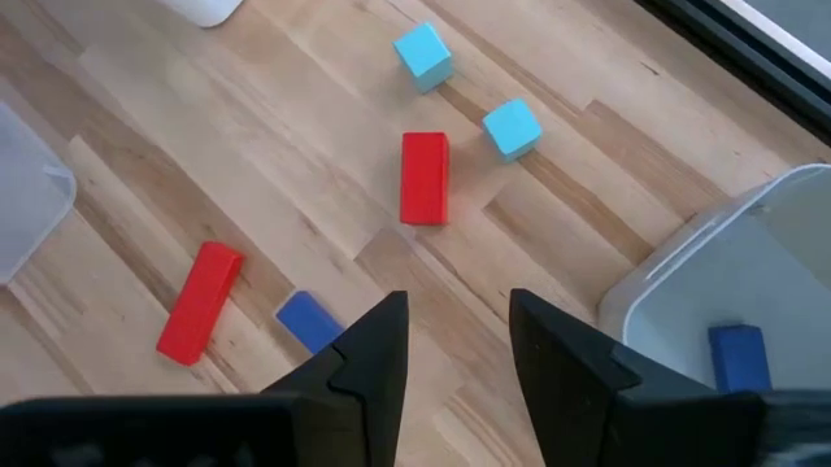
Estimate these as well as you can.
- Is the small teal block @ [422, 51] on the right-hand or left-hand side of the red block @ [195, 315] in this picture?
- right
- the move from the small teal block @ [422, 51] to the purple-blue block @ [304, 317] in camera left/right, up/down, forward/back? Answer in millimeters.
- left 85 millimeters, down 185 millimeters, forward 16 millimeters
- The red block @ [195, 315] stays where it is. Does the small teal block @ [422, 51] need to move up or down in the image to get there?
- down
